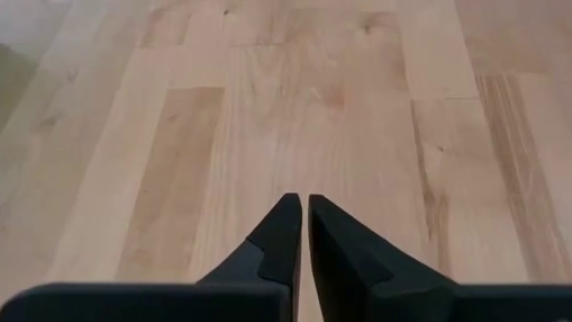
Which object, the surface at <545, 83> or the surface at <115, 50>, has more distance to the camera?
The surface at <115, 50>
Which is the closer of the two, the surface at <344, 191> or the surface at <306, 100>?
The surface at <344, 191>
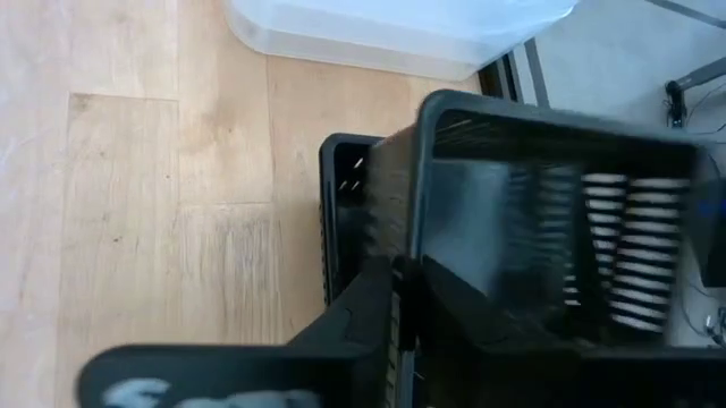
Which object, the surface at <373, 109> or the surface at <494, 107>, has more distance to the camera?
The surface at <373, 109>
Which is the closer of the two, the surface at <244, 100> or the surface at <175, 334>?
The surface at <175, 334>
